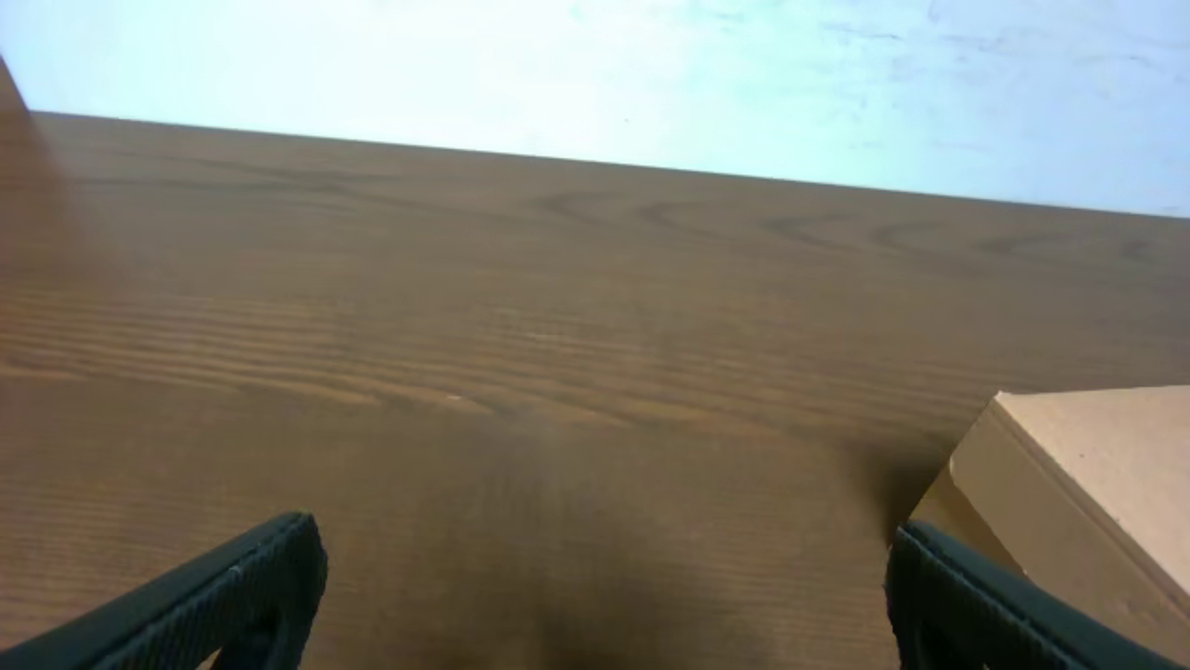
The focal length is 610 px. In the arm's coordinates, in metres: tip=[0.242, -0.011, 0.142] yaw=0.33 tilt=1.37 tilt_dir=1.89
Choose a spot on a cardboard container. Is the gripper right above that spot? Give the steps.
Cardboard container: pixel (1060, 492)
Where the gripper would land: below the picture
Offset right in the picture ~ 0.150 m
Offset up in the picture ~ 0.065 m
Picture right, in the arm's axes = (cos(yaw), sin(yaw)) = (cos(0.33), sin(0.33)) = (0.946, 0.324)
Picture up, in the arm's axes = (-sin(yaw), cos(yaw)) = (-0.324, 0.946)
Move = offset right * picture right + offset up * picture up = 0.150 * (0.946, 0.324) + 0.065 * (-0.324, 0.946) = (0.121, 0.110) m
Target = tip + move = (0.242, -0.011) + (0.121, 0.110) = (0.363, 0.099) m
Distance to move = sqrt(0.121**2 + 0.110**2) = 0.164 m
Lined up (within 0.02 m)? 0.164 >= 0.02, so no
